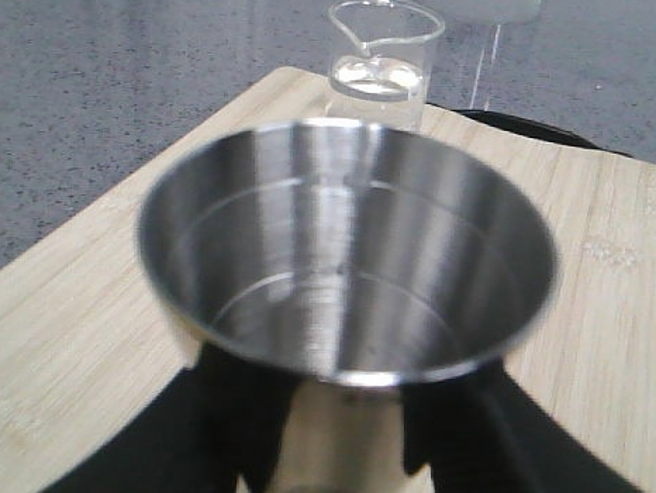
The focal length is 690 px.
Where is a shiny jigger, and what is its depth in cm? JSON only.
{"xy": [351, 265], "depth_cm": 11.1}
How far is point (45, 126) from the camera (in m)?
0.34
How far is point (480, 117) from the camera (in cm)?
39.0
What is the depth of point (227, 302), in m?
0.10
